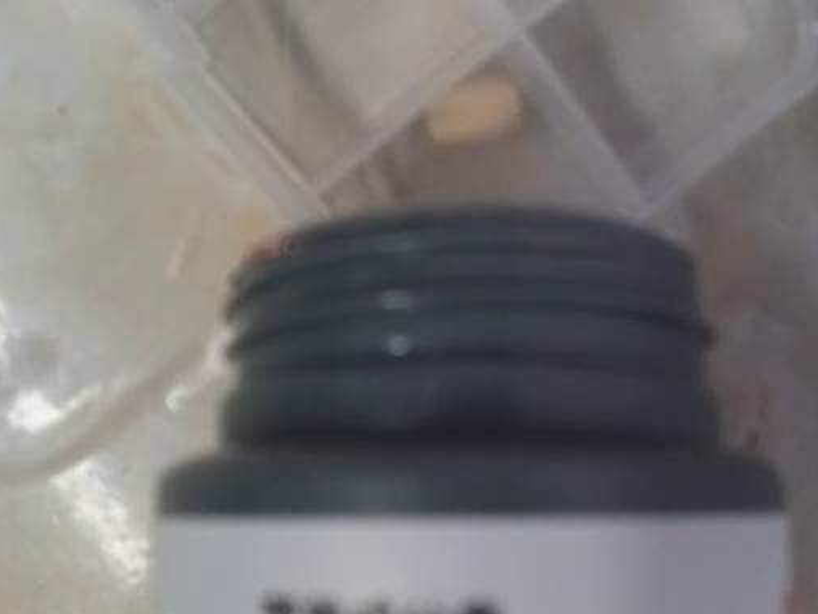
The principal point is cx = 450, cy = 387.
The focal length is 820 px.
Q: position of the white-labelled bottle wrt camera, x right, y down, z forward, units inches?
A: (0.0, 0.3, 1.7)
Q: Where is the pale pill located with respect to the camera? Answer as x, y, z in inches, with axes x right, y down, z forward.
A: (0.1, -1.4, 4.1)
